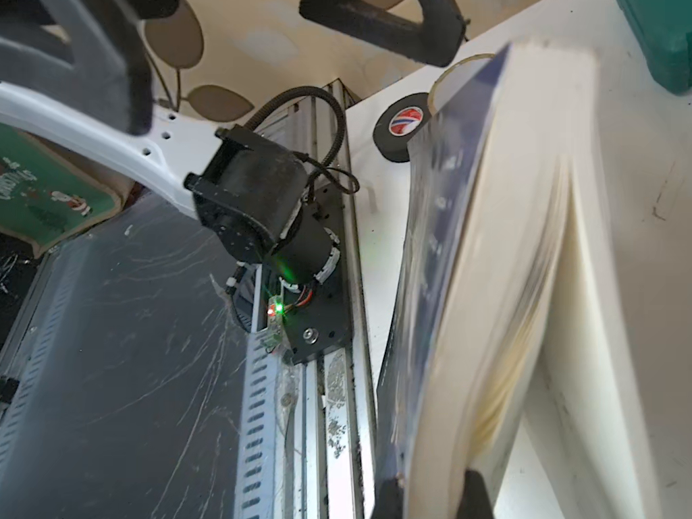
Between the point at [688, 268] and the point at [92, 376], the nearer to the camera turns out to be the point at [688, 268].
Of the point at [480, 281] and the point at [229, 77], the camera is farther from the point at [229, 77].
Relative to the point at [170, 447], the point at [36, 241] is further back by 42.9 centimeters.
